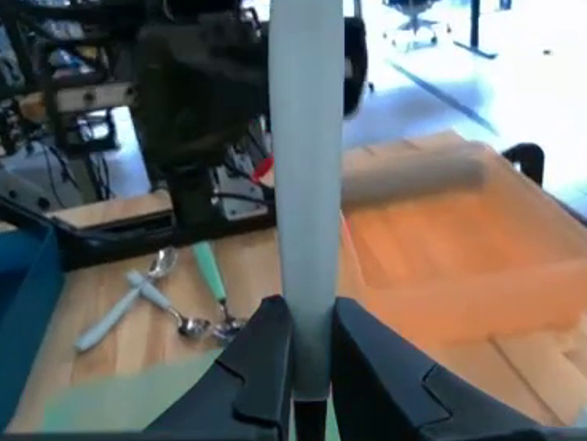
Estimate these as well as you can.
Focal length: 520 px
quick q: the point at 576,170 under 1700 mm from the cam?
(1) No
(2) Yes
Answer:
1
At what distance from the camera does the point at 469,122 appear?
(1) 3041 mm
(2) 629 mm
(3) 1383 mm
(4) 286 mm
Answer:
1
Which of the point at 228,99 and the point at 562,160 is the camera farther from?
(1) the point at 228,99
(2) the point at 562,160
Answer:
2
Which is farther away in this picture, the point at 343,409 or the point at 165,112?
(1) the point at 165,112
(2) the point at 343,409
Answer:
1
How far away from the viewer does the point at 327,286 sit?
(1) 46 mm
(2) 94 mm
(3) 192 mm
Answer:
2
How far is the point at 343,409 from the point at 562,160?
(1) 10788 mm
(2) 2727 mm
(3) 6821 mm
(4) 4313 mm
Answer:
2
